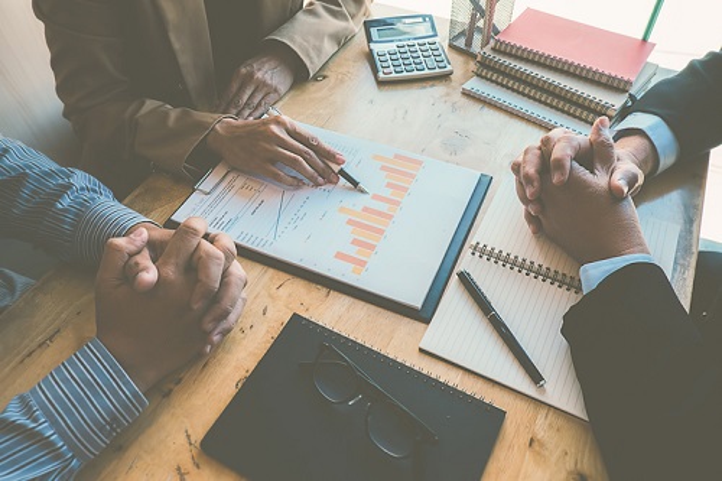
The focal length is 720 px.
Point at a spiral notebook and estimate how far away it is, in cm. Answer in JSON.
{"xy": [340, 429], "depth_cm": 57.8}
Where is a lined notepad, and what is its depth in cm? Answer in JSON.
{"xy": [522, 304], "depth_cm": 65.3}
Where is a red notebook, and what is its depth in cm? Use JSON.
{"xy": [575, 48], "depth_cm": 85.0}
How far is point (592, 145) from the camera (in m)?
0.73
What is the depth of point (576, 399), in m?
0.60
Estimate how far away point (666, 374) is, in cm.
57.7
